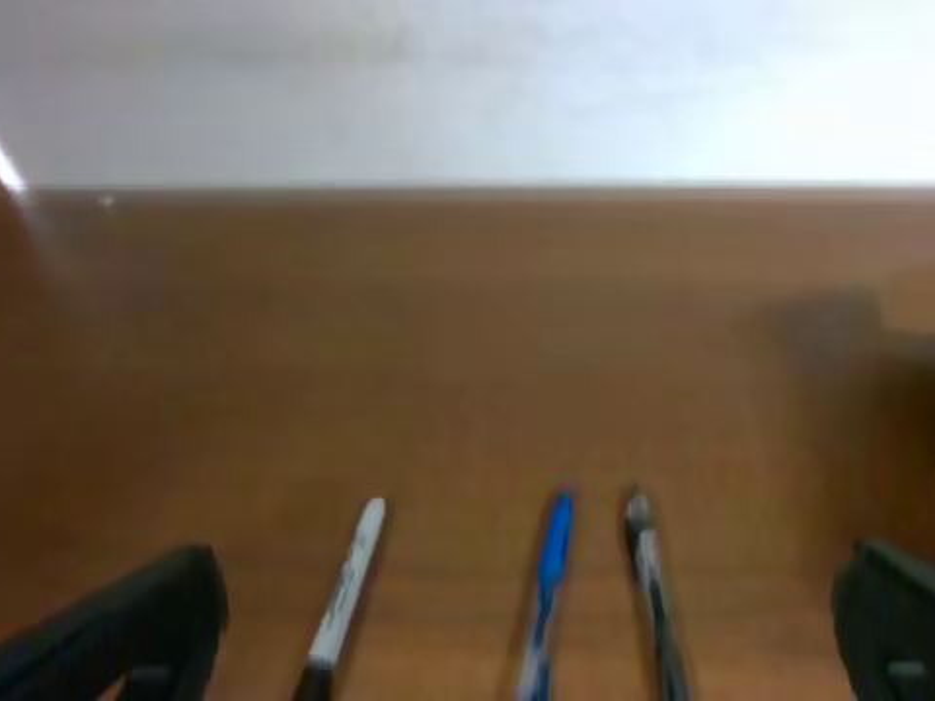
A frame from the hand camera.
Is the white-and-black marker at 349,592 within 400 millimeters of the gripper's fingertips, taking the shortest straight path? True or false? True.
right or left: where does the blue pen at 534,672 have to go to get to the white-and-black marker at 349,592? Left.
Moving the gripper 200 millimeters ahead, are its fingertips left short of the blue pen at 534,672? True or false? False.
